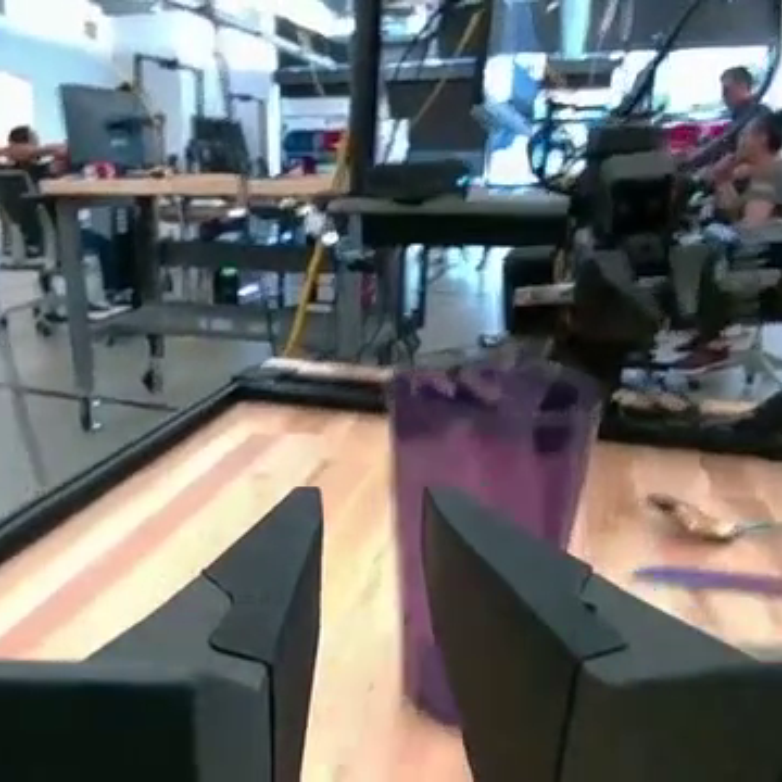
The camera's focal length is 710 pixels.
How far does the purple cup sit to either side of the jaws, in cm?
The side offset from the fingertips to the purple cup works out to 5.7 centimetres to the right.
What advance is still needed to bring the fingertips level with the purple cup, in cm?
The gripper's remaining advance to be level with the purple cup is 15.2 centimetres.
